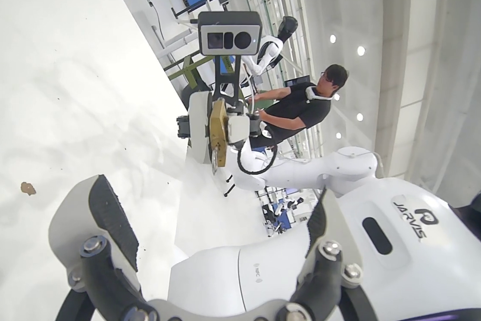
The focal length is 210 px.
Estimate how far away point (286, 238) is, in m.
0.452
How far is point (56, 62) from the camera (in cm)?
25.9
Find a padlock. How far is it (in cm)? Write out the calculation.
Location: (218, 124)
Edges: (217, 100), (219, 167)
Size in pixels = √((219 − 217)² + (167 − 100)²) = 67 px
Real size ≈ 5.4 cm
Depth = focal length × real size / size in pixels = 210 × 5.4 / 67 = 16.9 cm
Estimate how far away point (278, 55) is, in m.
2.242
